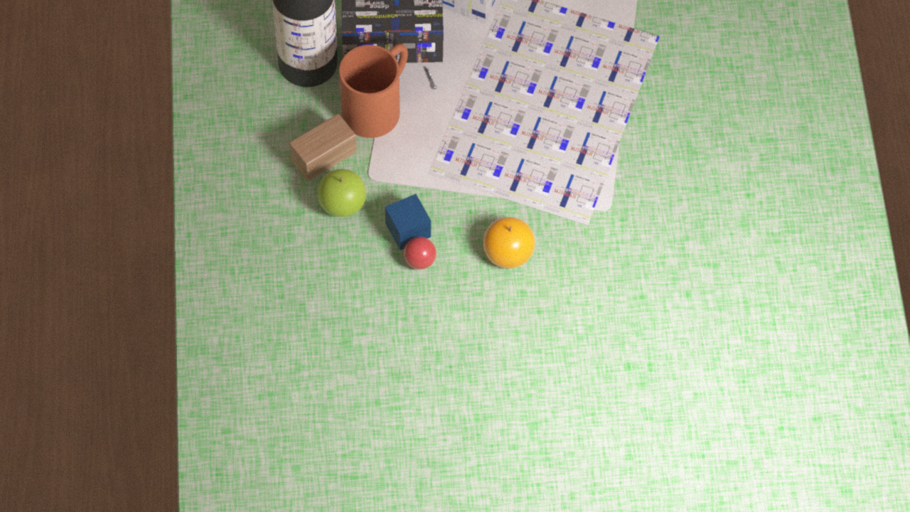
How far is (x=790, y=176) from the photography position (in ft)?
9.43

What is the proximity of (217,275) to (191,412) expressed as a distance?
7.25 inches

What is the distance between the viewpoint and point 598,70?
2941 millimetres

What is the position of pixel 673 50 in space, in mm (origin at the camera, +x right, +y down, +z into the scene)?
(282, -265, 2960)

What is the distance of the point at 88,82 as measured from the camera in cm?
373.3

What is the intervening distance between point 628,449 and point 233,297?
0.51m

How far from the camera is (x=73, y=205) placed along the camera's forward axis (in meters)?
3.62

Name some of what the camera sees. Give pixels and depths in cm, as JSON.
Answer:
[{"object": "block", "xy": [323, 147], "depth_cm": 283.3}]

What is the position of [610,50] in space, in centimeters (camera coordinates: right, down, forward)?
(20.0, -26.4, 295.6)

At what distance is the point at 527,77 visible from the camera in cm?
293.5

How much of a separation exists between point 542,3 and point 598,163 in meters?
0.25

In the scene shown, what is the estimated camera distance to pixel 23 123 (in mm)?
3694

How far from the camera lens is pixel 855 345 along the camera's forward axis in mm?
2764

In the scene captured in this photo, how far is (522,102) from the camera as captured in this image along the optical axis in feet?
9.57

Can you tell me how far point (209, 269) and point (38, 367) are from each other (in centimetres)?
78.3

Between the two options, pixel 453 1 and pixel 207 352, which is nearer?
pixel 207 352
